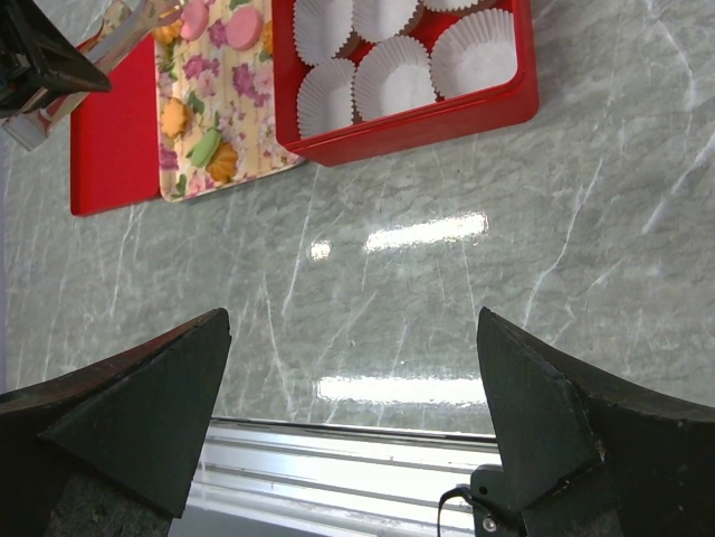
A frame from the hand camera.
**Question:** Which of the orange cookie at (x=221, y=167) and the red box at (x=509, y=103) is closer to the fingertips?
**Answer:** The red box

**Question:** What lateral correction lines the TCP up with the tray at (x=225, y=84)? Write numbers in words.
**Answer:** Six inches left

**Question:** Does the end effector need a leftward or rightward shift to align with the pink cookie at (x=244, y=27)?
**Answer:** Left

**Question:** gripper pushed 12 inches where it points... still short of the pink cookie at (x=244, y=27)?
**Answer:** Yep

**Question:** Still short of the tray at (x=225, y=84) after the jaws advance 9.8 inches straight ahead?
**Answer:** Yep

